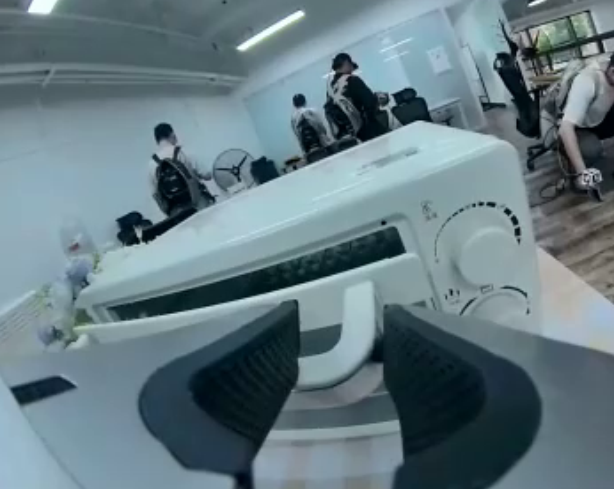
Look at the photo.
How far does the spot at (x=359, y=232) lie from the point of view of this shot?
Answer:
Roughly 145 millimetres
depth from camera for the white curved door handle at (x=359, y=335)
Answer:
Roughly 123 millimetres
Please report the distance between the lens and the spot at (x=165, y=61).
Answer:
Roughly 3593 millimetres
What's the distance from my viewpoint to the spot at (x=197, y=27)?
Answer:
Roughly 3857 millimetres
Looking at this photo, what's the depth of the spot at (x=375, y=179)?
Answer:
Roughly 147 millimetres
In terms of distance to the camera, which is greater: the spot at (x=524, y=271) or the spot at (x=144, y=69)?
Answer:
The spot at (x=144, y=69)
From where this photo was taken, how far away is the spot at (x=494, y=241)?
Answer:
Roughly 123 millimetres
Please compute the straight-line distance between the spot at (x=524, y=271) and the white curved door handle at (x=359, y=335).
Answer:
Roughly 104 millimetres
